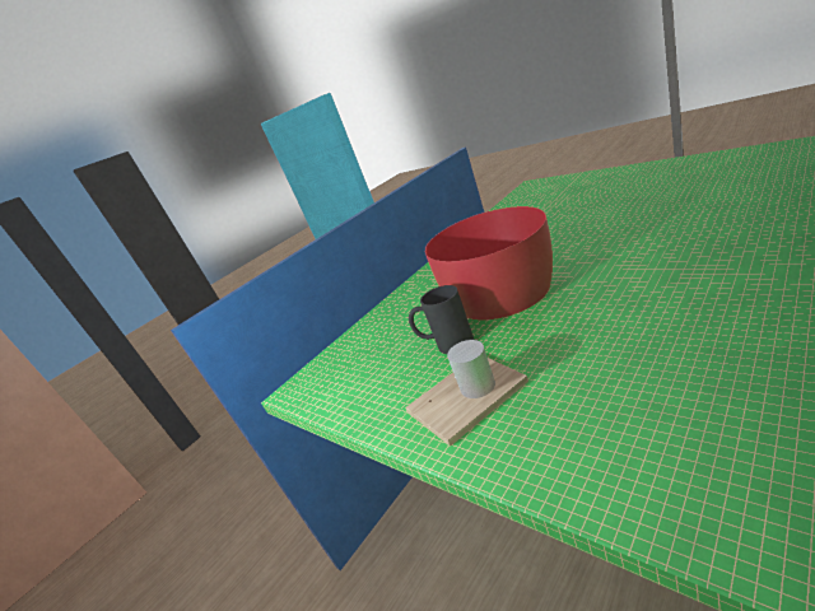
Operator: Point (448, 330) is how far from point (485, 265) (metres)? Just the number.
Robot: 0.128
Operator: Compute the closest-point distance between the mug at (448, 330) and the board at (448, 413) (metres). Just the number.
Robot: 0.043
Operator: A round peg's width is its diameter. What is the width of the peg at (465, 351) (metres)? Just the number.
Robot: 0.054
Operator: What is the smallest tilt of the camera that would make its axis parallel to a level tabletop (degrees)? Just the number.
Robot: 25
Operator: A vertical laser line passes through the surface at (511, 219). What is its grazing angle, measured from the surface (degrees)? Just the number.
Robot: 1
